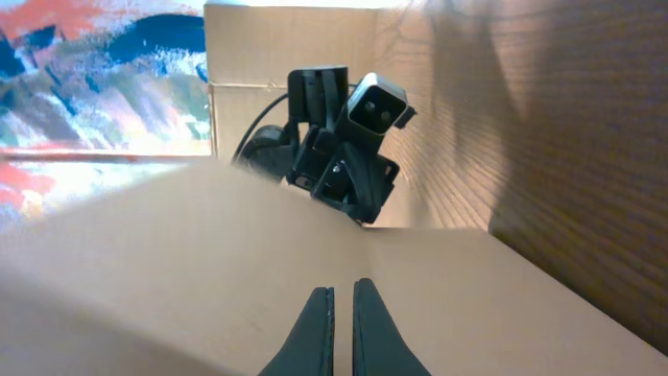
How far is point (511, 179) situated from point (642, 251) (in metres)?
0.10

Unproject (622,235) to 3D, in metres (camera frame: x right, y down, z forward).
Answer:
(0.128, 0.022, 0.148)

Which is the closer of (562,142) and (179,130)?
(562,142)

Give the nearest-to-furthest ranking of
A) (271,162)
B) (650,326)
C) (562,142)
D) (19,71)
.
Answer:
(650,326) < (562,142) < (271,162) < (19,71)

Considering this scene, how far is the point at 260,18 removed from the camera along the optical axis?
93.3 cm

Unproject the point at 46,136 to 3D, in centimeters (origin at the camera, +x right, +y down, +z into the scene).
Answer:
(-89.1, -15.7, 104.9)

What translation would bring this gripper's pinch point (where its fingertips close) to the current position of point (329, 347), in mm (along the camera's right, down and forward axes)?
(0, -7, -36)

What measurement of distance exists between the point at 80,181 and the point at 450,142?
1196mm

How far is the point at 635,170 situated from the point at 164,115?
1118mm

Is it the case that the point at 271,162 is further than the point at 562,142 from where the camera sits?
Yes

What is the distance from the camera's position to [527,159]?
219mm

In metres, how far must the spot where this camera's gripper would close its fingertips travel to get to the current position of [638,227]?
0.14

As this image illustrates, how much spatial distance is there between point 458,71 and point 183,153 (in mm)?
944

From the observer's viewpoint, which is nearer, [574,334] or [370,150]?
[574,334]

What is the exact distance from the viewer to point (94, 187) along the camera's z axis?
1.10 m

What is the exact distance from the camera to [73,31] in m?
0.96

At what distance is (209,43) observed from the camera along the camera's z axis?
96.4 cm

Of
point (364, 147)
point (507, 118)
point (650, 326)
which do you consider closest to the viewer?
point (650, 326)

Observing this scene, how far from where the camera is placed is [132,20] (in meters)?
0.95

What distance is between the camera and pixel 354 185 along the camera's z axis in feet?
0.93

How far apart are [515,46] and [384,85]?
0.10 m

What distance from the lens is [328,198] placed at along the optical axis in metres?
0.31

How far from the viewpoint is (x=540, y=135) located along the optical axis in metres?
0.21

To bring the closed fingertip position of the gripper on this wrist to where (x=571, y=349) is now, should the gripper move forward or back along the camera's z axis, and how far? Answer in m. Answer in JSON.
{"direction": "forward", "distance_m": 0.050}

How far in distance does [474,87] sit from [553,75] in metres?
0.11

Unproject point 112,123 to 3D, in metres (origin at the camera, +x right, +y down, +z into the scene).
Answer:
(-0.677, -0.194, 1.039)

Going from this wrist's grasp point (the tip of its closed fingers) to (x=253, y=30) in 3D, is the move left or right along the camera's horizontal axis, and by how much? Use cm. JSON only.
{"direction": "left", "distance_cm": 21.8}
